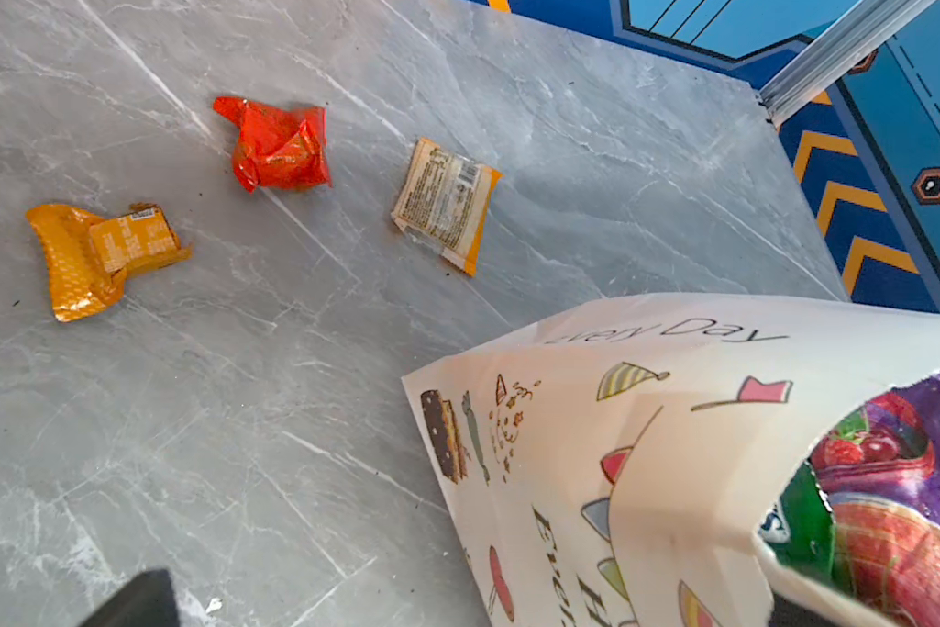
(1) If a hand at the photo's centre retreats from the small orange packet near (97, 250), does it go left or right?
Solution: Right.
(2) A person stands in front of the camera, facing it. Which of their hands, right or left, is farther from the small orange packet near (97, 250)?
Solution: Left.
